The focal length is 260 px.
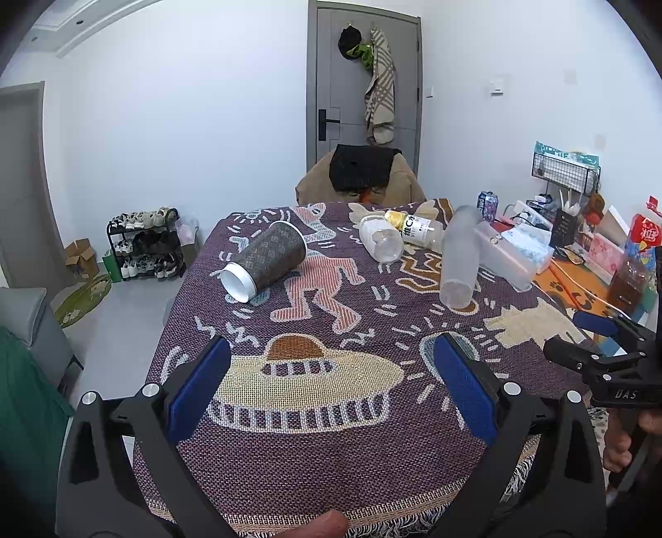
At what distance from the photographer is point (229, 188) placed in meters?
1.722

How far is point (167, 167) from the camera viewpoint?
1516mm

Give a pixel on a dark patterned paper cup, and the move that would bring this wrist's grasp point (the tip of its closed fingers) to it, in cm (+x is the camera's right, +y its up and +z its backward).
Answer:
[265,266], offset (-9.6, 3.3, -23.6)

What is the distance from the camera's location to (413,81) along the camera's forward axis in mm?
1516

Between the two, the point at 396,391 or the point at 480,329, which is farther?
the point at 480,329

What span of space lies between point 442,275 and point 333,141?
160.7 cm

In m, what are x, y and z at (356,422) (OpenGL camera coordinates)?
(0.025, -0.152, -0.211)

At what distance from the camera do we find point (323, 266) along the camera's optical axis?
0.464 m

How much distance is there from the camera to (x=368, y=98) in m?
1.519

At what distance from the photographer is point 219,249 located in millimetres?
495

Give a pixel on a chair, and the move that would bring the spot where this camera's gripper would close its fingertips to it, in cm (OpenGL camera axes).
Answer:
[316,183], offset (-6.9, 41.8, -103.1)

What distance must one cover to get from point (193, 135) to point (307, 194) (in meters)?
1.089

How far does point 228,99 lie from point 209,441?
74.48 inches

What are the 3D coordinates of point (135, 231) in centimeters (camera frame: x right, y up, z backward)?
(-147.0, 25.5, -148.9)

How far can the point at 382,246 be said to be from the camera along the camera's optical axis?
458mm

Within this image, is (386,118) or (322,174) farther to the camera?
(386,118)

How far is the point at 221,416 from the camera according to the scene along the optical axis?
0.205 m

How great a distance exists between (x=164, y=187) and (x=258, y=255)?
1782 mm

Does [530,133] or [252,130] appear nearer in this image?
[530,133]
